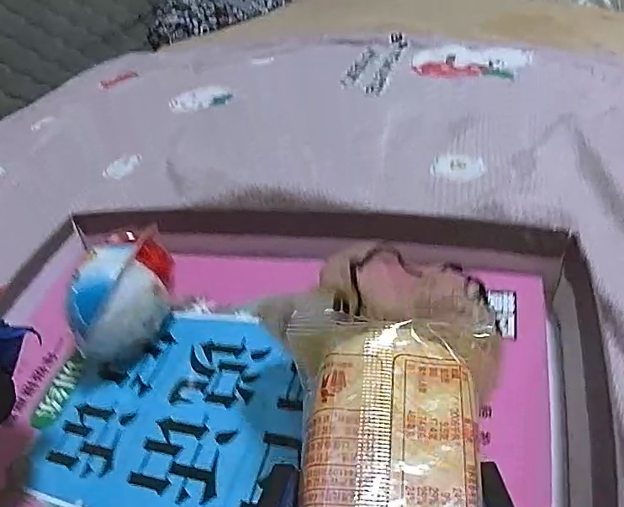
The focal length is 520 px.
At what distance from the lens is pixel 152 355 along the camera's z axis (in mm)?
244

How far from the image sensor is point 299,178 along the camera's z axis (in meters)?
0.345

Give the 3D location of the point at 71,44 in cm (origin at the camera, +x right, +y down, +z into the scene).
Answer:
(-47.5, -42.2, 87.4)

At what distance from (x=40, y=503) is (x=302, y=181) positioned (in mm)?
246

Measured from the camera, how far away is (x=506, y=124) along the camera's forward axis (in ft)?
1.289

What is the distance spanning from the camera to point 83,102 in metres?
0.627

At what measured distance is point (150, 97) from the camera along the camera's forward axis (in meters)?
0.578

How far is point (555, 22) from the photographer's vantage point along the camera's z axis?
2.853ft

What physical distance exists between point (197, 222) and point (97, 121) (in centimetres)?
33.6

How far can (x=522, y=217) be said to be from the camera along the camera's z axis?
0.280 metres

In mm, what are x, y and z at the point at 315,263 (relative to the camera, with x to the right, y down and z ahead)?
(2, 5, 280)

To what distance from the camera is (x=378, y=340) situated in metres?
0.121

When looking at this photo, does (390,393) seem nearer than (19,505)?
Yes

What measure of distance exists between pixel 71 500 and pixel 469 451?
17.0 cm

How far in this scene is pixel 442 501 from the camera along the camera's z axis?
89mm

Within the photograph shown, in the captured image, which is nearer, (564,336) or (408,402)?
(408,402)

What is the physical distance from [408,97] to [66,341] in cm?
35.3

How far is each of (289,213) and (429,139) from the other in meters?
0.151

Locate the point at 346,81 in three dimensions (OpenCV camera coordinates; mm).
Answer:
(32, -184, 529)

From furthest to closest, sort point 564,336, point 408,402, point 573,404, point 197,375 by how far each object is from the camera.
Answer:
1. point 197,375
2. point 564,336
3. point 573,404
4. point 408,402

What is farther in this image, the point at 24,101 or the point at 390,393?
the point at 24,101

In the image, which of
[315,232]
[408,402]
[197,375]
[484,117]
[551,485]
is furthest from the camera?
[484,117]

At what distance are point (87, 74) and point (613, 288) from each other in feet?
2.716
